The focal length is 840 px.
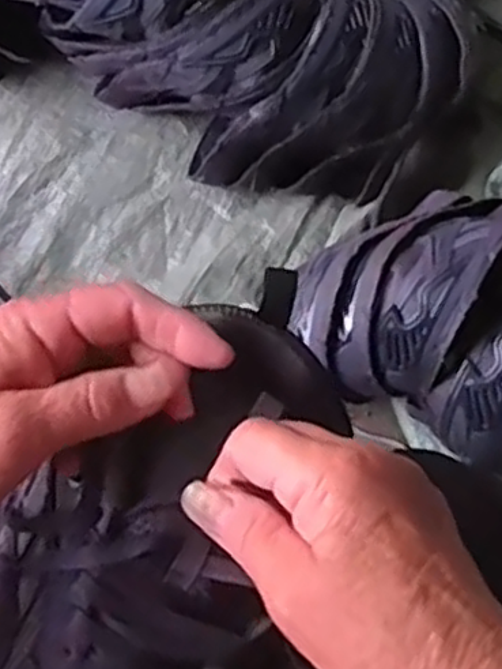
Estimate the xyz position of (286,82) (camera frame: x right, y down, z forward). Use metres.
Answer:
(0.032, -0.224, 0.718)

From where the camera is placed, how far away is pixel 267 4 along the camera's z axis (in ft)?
2.272

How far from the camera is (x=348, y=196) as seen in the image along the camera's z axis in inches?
33.16

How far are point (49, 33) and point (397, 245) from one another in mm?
397

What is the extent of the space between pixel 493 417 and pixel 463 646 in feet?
1.418

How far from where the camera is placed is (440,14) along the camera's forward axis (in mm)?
762

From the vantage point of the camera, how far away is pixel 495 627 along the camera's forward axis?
0.921 ft

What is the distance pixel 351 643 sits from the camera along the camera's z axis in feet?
0.913

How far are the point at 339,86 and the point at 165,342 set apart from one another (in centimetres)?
46.3

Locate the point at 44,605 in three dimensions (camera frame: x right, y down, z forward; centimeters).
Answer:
(-8.0, 10.2, 35.7)

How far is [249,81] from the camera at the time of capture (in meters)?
0.723

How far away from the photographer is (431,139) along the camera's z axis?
2.517ft

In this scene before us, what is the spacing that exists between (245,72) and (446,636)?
0.552 meters

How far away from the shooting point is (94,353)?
332 mm

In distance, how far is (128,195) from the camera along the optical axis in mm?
847

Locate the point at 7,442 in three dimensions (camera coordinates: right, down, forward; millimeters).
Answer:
(-82, 34, 299)
